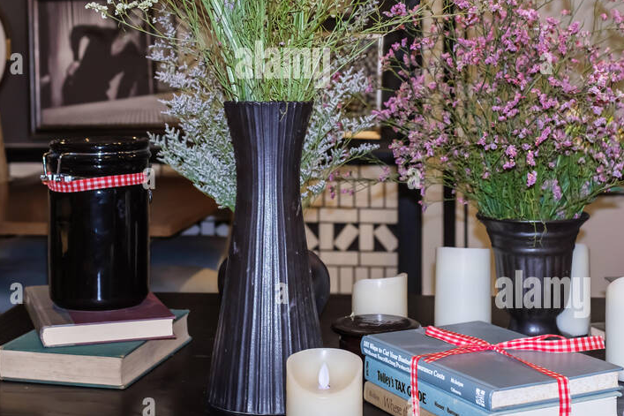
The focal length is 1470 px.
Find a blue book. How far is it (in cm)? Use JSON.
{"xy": [490, 366], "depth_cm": 138.2}
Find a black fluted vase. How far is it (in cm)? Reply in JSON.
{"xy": [264, 261], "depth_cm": 146.0}
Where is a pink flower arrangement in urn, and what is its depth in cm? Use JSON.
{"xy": [545, 87], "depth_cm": 157.8}
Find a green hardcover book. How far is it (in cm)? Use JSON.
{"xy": [87, 359], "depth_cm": 153.7}
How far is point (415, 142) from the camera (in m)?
1.648
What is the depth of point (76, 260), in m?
1.606
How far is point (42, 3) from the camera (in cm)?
404.3
